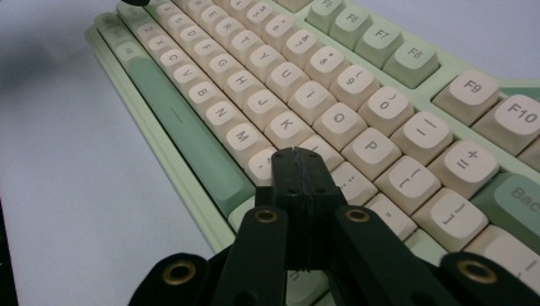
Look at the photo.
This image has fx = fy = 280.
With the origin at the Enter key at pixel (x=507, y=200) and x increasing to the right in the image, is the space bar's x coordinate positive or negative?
negative
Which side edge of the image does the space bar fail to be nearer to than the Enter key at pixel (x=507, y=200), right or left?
right
